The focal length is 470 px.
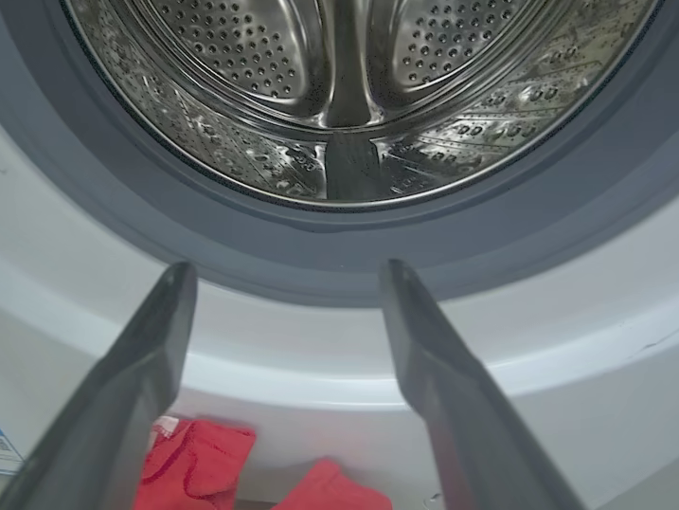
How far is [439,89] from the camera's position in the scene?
0.60m

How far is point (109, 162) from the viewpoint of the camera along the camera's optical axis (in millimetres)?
223

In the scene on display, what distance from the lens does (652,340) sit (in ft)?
0.89

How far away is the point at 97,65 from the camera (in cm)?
26.2

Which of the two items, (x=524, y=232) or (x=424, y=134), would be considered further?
(x=424, y=134)

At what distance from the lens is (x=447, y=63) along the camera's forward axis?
0.58 meters

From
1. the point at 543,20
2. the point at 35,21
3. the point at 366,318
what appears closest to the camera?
the point at 35,21

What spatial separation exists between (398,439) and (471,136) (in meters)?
0.35

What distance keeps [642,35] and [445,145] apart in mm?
331

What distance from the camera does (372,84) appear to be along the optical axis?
59.6cm

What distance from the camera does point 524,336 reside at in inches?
11.64

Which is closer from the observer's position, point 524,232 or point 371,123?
point 524,232

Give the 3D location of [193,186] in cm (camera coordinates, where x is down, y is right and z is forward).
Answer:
(-4.3, -9.3, 28.7)

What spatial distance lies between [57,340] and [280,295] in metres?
0.14

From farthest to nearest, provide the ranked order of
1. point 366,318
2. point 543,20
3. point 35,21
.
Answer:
point 543,20, point 366,318, point 35,21

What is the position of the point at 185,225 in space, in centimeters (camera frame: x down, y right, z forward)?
(-1.6, -8.3, 24.3)

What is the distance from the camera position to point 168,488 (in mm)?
290

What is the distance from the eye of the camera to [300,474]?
393 millimetres

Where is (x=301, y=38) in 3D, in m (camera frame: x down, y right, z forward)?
(-0.259, -0.047, 0.549)

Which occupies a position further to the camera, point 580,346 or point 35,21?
point 580,346

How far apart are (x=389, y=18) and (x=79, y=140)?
44.0 cm

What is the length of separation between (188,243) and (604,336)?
0.25 metres

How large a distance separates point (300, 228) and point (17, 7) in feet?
0.61
